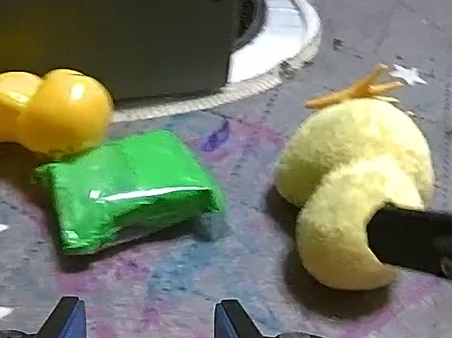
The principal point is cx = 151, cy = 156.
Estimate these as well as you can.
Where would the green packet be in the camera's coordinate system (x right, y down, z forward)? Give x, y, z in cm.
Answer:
[-0.5, 0.4, 22.2]
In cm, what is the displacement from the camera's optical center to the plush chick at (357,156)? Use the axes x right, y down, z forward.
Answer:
[7.6, -0.6, 20.6]
